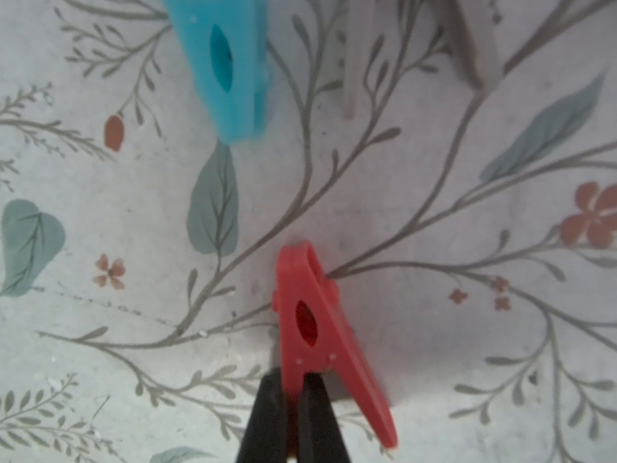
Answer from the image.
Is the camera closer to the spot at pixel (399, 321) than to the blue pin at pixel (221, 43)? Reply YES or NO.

NO.

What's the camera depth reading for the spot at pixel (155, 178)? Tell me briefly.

0.086 m.

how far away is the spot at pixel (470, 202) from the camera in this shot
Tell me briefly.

That's 0.081 m.

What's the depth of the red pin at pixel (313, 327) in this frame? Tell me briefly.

About 0.083 m from the camera.

